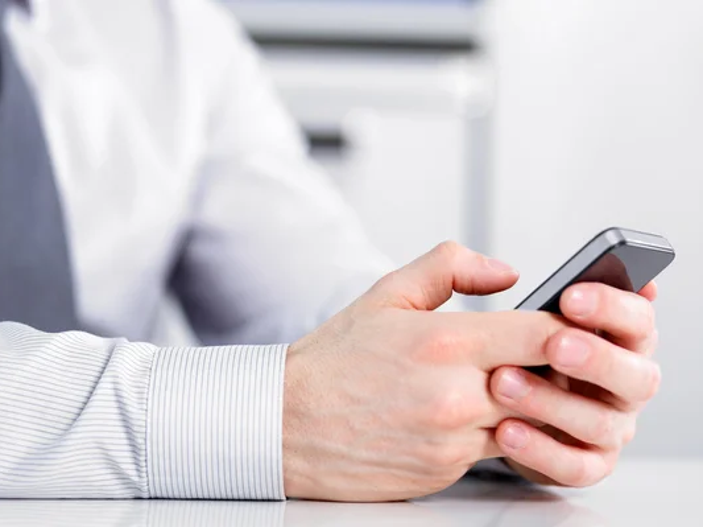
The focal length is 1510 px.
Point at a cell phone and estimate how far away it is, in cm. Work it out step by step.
Position in the image: (606, 266)
Endpoints: (517, 307), (669, 243)
Size in pixels = sqrt((669 - 517)**2 + (307 - 243)**2) = 165 px
Actual size ~ 8.5 cm
Distance = focal length * actual size / size in pixels = 1510 * 8.5 / 165 = 77.8 cm
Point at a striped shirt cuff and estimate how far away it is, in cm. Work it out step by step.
Position in the image: (216, 423)
Endpoints: (203, 498), (228, 348)
Size in pixels = sqrt((228 - 203)**2 + (498 - 348)**2) = 152 px
Actual size ~ 8.3 cm
Distance = focal length * actual size / size in pixels = 1510 * 8.3 / 152 = 82.5 cm
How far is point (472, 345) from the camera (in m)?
0.797
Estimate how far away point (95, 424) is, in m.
0.817
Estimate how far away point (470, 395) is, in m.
0.797
